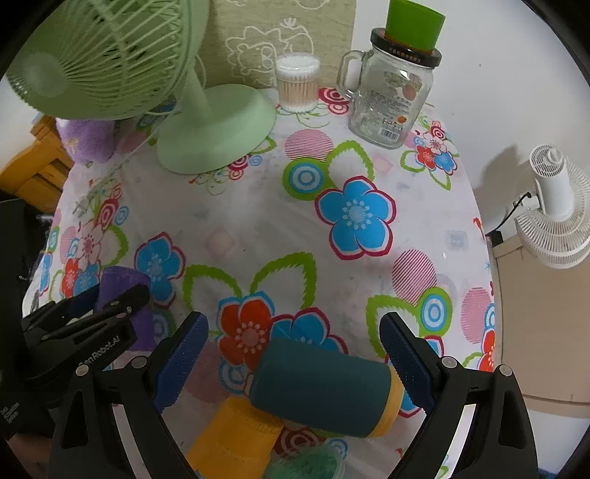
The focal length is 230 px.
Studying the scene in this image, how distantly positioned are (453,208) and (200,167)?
30.9cm

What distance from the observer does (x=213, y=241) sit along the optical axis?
0.220 metres

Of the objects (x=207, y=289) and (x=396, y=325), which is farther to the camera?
(x=207, y=289)

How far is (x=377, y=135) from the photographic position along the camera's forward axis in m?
0.230

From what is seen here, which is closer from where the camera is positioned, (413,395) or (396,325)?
(413,395)

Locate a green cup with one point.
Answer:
[310,466]

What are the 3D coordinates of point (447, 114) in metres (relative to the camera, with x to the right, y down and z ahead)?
(0.301, -0.269, 0.305)

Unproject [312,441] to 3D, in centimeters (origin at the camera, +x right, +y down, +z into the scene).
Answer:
(1.8, 18.1, 16.0)

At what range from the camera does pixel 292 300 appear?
0.663ft

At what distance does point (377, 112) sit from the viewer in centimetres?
19.9

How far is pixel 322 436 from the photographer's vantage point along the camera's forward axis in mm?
162

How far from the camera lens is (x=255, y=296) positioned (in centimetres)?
20.4

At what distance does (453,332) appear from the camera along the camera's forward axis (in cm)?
18.4

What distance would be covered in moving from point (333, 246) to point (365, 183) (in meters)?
0.084

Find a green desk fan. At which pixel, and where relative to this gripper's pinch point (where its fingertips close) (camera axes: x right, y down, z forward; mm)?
[218,125], offset (-95, -193, 110)

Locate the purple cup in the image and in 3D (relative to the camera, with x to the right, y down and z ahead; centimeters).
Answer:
(122, 284), at (-14.9, 2.8, 15.6)

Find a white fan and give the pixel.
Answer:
(553, 206)

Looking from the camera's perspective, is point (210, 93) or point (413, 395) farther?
point (210, 93)

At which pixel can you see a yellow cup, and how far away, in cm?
(232, 439), 12.1 cm

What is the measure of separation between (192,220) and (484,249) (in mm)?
347

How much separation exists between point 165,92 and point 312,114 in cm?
20.1

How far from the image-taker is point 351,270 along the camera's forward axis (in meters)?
0.207
